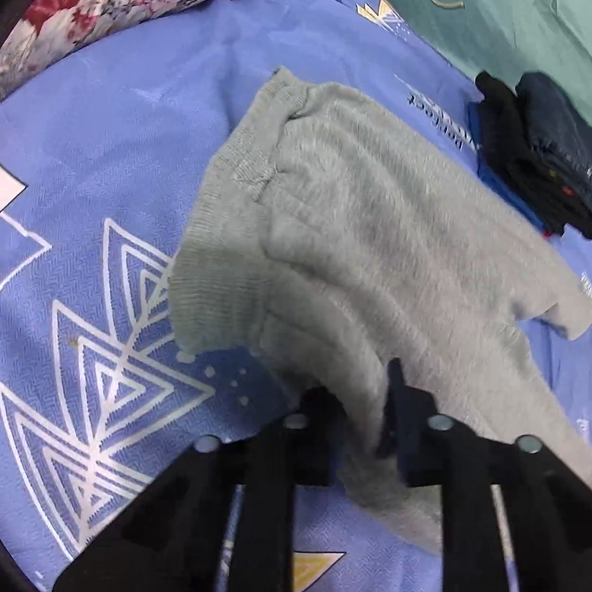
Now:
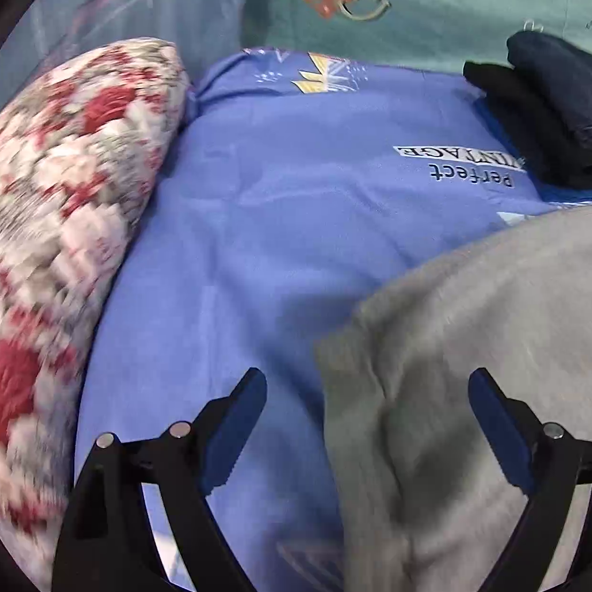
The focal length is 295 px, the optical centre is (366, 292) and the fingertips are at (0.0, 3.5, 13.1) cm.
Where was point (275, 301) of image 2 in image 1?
[252, 81]
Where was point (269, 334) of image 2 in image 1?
[234, 89]
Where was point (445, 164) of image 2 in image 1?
[421, 101]
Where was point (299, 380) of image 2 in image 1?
[233, 118]
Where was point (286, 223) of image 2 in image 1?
[289, 57]
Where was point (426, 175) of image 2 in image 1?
[403, 95]
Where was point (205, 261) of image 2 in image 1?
[224, 38]
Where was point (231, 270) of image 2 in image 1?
[236, 52]
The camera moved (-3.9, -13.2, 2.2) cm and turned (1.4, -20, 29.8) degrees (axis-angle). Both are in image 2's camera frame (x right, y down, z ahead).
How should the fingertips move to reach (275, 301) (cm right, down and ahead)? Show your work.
Match in image 1: (252, 81)
Lens distortion: too large to triangulate
Depth ≈ 21.3 cm
Right of the camera ≈ -6.8 cm
Down from the camera ≈ 0.6 cm
Offset = (right, down, depth) - fingertips = (-6.8, 0.6, 21.3) - (0.0, 3.5, 13.1) = (-6.8, -2.9, 8.2) cm
Between the fingers? no
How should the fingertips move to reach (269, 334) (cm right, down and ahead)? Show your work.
Match in image 1: (234, 89)
Lens distortion: too large to triangulate
Depth ≈ 20.0 cm
Right of the camera ≈ -6.9 cm
Down from the camera ≈ 3.0 cm
Offset = (right, down, depth) - fingertips = (-6.9, 3.0, 20.0) - (0.0, 3.5, 13.1) = (-6.9, -0.5, 6.9) cm
Between the fingers? no
